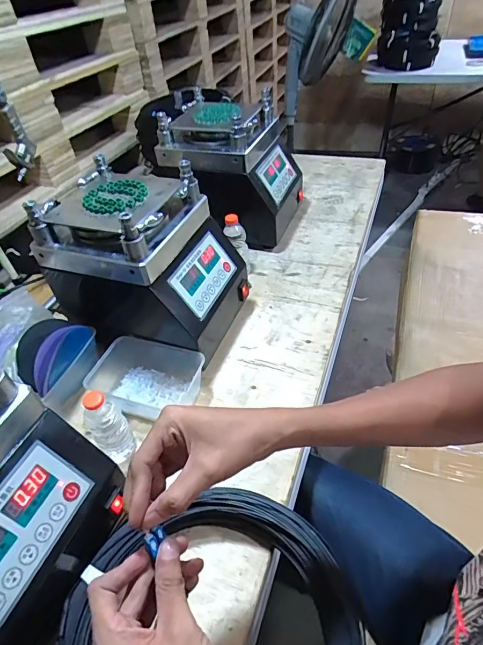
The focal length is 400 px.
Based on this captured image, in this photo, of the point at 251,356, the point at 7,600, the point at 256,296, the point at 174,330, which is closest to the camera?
the point at 7,600

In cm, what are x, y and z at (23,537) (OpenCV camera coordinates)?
(-22.2, 21.8, 40.5)

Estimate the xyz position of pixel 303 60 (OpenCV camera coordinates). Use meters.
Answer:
(0.289, -1.220, 1.862)

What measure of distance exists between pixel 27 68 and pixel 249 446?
1.093 meters

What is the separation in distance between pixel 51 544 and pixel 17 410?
14.6 cm

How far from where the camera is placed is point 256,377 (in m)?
0.706

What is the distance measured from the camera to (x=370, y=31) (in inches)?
70.48

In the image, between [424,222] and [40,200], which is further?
[424,222]

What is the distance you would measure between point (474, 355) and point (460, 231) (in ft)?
1.611

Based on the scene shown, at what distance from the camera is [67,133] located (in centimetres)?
112.5

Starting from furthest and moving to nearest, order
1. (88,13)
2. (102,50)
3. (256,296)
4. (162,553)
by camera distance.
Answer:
(102,50) → (88,13) → (256,296) → (162,553)

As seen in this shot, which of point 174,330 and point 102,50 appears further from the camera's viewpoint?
point 102,50

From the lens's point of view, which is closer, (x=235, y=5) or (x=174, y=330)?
(x=174, y=330)

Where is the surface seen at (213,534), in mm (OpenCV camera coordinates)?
(-37, 278, 525)

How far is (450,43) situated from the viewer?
2224 millimetres

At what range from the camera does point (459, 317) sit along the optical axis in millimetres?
957

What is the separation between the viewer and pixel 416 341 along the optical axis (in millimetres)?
927

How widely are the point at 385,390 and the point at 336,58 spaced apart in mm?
2048

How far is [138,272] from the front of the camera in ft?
1.901

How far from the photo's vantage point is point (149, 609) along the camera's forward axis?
0.997 ft

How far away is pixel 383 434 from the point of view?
1.217ft

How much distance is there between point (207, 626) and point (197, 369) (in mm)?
348

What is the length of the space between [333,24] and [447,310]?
154.2 centimetres
